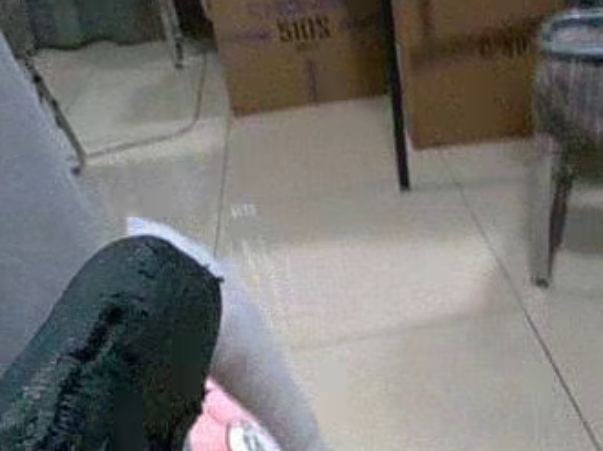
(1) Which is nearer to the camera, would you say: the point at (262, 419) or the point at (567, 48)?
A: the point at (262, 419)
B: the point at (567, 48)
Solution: A
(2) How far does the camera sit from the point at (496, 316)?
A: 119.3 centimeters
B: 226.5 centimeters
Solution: A
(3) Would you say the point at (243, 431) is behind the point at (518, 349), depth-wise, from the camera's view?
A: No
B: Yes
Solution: A
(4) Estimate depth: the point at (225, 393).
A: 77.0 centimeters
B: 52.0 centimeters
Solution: A
